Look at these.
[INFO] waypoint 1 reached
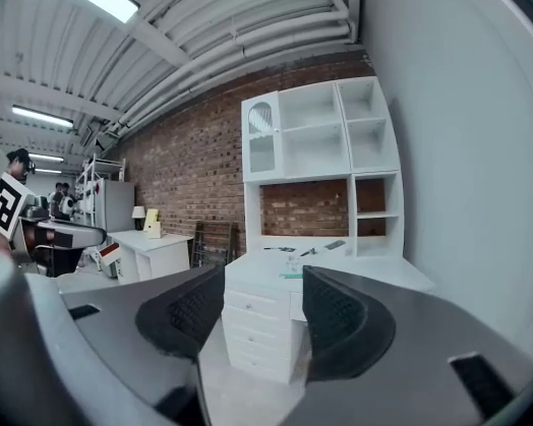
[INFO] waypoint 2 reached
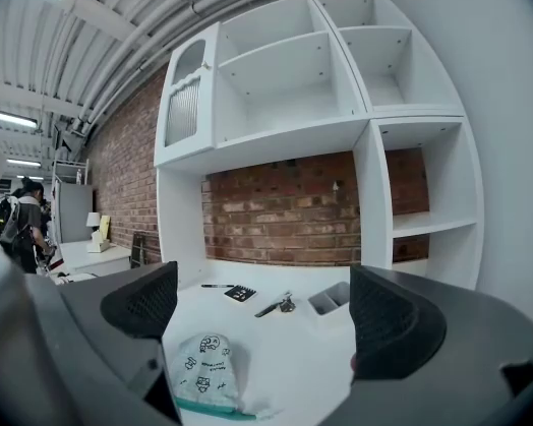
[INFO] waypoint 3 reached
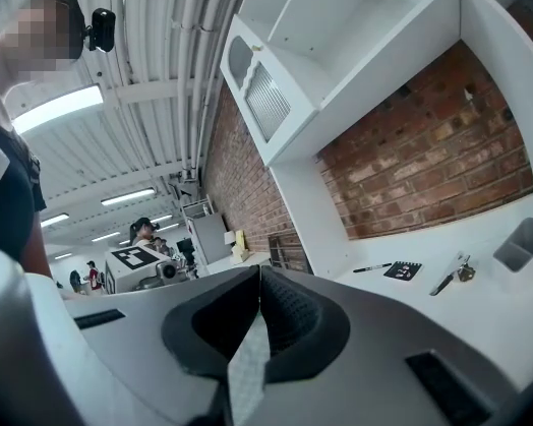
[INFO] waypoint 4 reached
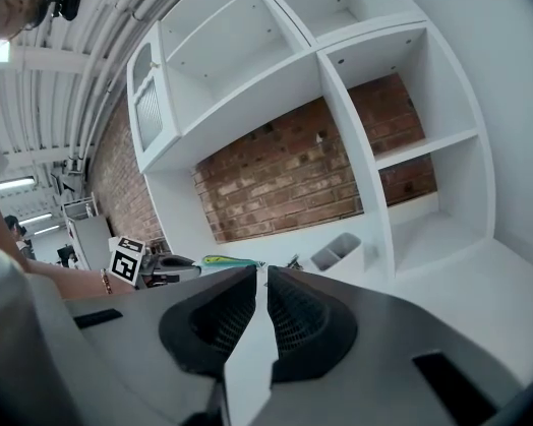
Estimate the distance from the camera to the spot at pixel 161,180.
22.5 inches
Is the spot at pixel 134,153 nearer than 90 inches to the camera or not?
Yes
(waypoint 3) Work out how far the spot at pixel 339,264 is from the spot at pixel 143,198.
176.7 inches
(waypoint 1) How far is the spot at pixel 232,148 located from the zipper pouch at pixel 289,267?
47.9 inches
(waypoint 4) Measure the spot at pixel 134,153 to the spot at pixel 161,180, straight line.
35.4 inches
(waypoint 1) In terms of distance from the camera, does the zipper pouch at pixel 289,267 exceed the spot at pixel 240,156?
No
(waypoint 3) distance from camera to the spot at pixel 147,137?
75.5 inches
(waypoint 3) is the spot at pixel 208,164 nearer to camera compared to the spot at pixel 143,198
Yes
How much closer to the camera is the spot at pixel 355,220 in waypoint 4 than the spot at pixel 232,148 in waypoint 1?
37.1 inches
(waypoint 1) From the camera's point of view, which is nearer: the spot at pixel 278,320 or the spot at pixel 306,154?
The spot at pixel 278,320
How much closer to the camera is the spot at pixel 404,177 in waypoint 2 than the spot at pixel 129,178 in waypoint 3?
80.6 inches
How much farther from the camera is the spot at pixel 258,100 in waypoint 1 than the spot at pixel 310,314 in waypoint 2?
22.8 inches
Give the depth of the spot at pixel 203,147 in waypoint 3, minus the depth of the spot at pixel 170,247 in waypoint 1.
37.1 inches
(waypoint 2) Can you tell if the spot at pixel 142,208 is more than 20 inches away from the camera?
Yes
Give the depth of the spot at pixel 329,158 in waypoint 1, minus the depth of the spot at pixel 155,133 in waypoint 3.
-33.2 inches
